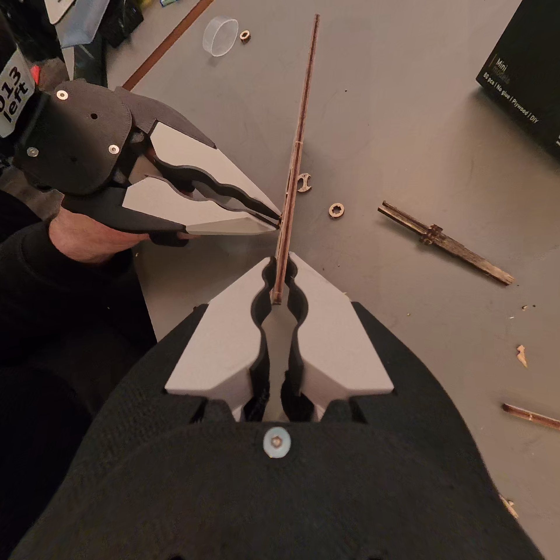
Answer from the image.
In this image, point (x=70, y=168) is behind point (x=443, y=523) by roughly 10.3 centimeters.
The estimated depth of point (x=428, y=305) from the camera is 15.9 centimeters.
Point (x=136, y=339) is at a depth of 27.1 centimeters.
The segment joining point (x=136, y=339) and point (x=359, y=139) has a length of 31.0 centimeters.
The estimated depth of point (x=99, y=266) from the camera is 25.2 centimeters.
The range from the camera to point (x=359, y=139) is 20.1 centimeters.
